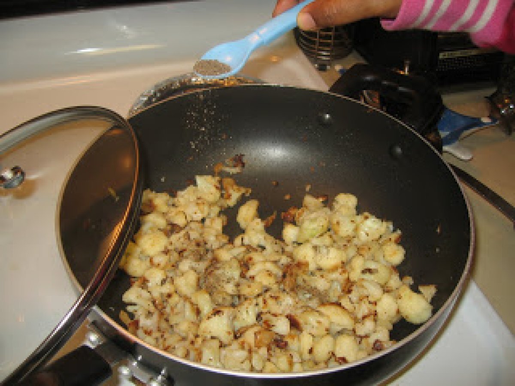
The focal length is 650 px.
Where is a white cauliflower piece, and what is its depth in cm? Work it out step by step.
Pixel: (413, 306)
Endpoints: (398, 288), (425, 321)
Apparent size = sqrt((425 - 398)^2 + (321 - 288)^2) = 43 px
Real size ≈ 2.6 cm
Distance from the camera = focal length * real size / apparent size = 650 * 2.6 / 43 = 39.3 cm
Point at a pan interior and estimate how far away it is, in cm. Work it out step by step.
Pixel: (317, 162)
Endpoints: (132, 119), (467, 214)
Apparent size = sqrt((467 - 132)^2 + (214 - 119)^2) = 348 px
Real size ≈ 26.4 cm
Distance from the camera = focal length * real size / apparent size = 650 * 26.4 / 348 = 49.3 cm
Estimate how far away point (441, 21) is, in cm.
46.1
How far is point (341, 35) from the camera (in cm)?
60.1
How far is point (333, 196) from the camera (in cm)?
49.5
